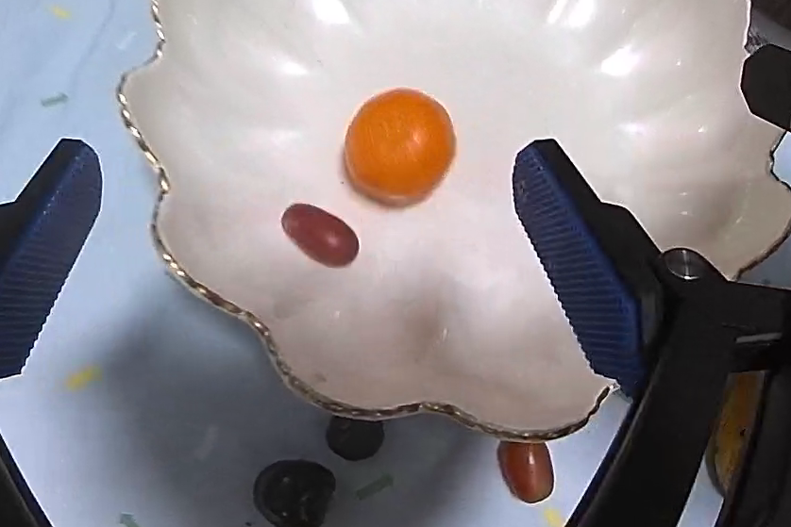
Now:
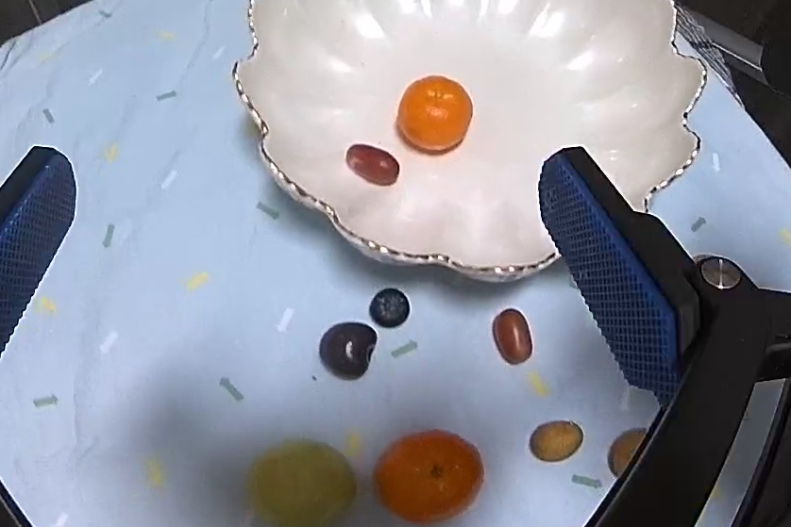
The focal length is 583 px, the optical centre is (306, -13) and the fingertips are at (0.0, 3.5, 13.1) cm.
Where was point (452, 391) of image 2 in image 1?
out of view
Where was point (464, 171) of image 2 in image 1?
[454, 223]
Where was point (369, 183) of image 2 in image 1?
[314, 261]
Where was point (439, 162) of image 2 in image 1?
[412, 218]
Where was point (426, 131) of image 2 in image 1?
[388, 176]
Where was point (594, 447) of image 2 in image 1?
out of view
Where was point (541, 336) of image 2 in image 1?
[565, 468]
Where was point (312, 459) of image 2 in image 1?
out of view
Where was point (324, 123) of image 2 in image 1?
[260, 154]
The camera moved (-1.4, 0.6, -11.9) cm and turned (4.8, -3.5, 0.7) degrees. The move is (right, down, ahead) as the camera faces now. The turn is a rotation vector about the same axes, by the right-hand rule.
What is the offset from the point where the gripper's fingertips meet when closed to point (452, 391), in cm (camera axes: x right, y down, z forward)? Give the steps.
Same point in image 1: out of view, so can't triangulate
Depth by eye ≈ 23.0 cm
Right of the camera ≈ 7.2 cm
Down from the camera ≈ 20.0 cm
Offset = (right, down, depth) − fingertips = (7.2, 20.0, 23.0) − (0.0, 3.5, 13.1) = (7.2, 16.5, 9.9) cm
Is that point where the fingertips would close? no
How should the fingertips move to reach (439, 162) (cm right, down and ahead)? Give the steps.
Same point in image 1: (412, 218)
Lens distortion: large, but it mostly cancels out here
Without the rotation = (412, 218) rotated by (-4.8, 3.5, -0.7) degrees = (457, 279)
Disparity in y = 279 − 162 = 117 px
Pixels from centre = 279 − (-13) = 292 px
Depth = (focal length × move down − pixels from centre × move ahead) ÷ disparity = (583 × 0.6 − 292 × (-11.9)) ÷ 117 = (349.8 − (-3474.8)) ÷ 117 = 3824.6 ÷ 117 = 32.7 cm
Right of the camera ≈ 7.8 cm
Down from the camera ≈ 10.3 cm
Offset = (right, down, depth) − fingertips = (7.8, 10.3, 32.7) − (0.0, 3.5, 13.1) = (7.8, 6.8, 19.6) cm
Is that point where the fingertips would close? no
